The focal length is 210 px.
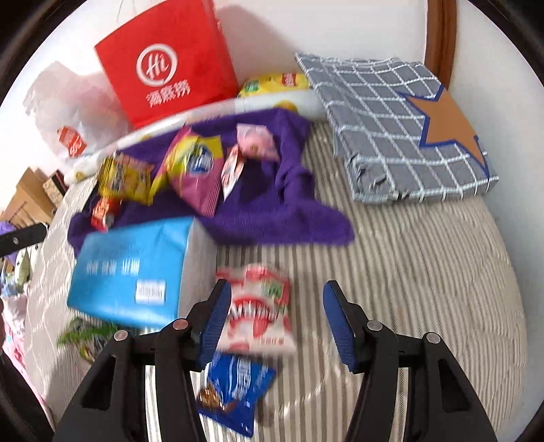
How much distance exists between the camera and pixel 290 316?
0.157 metres

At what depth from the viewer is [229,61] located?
0.306 meters

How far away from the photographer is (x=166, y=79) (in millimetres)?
258

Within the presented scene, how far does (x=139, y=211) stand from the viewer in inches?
9.51

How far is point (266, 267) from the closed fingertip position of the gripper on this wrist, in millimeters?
42

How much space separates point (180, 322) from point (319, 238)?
0.139m

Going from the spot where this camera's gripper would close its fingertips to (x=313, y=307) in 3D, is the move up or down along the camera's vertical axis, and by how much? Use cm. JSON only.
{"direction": "down", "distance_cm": 2.5}

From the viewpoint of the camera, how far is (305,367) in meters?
0.133

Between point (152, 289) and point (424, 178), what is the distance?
275 mm

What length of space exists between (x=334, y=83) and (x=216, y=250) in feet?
0.864

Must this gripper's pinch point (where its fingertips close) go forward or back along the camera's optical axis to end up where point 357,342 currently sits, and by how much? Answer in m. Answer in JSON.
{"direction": "back", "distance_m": 0.066}

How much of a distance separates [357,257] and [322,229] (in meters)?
0.041

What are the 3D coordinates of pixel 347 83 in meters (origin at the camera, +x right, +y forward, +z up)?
(0.115, 0.260, 0.237)

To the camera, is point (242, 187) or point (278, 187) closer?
point (278, 187)

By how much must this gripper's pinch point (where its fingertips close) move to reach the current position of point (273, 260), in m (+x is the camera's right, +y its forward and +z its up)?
(-0.003, 0.056, 0.009)

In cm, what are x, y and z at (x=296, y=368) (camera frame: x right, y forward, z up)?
(1.5, 13.3, -10.5)

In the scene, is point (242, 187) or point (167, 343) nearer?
point (167, 343)

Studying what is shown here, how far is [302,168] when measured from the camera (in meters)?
0.189

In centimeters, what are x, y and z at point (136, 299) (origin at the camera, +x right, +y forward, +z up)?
(-9.7, 11.6, -4.8)

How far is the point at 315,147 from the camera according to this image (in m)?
0.269

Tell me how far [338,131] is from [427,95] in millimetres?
227

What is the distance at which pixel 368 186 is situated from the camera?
178 millimetres

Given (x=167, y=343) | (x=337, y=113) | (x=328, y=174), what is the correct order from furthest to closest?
(x=328, y=174) > (x=337, y=113) > (x=167, y=343)

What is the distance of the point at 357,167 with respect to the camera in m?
0.185

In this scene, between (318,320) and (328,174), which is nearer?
(318,320)

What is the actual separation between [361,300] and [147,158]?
38.7 cm

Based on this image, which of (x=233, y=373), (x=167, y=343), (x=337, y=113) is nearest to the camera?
(x=167, y=343)
